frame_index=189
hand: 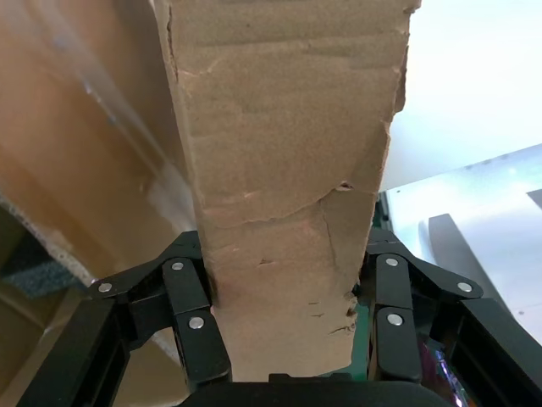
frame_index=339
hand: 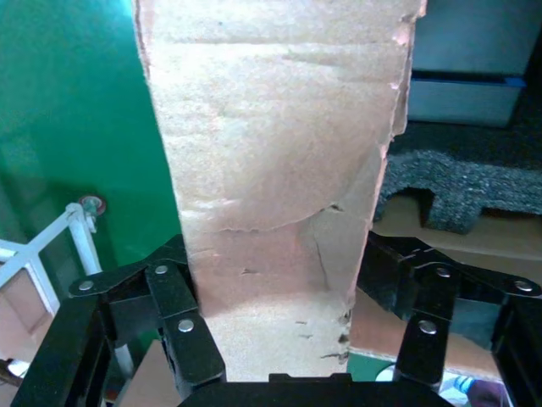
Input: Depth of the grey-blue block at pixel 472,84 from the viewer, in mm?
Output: 332 mm
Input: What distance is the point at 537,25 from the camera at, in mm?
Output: 324 mm
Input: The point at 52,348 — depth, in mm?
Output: 87 mm
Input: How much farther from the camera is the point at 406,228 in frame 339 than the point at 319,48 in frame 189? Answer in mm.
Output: 267 mm
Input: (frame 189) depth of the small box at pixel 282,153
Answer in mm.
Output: 99 mm
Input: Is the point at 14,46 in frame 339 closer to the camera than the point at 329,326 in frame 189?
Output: no
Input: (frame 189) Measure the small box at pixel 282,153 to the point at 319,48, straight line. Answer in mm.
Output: 27 mm
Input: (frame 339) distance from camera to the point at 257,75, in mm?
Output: 88 mm
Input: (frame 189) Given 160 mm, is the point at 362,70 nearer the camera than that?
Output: yes
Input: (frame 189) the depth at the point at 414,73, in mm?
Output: 344 mm
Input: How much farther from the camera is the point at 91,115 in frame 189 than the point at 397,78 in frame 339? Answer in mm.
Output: 121 mm
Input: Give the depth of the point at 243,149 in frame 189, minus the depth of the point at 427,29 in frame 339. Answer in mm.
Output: -243 mm
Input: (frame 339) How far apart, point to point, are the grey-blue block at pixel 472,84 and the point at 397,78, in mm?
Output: 293 mm
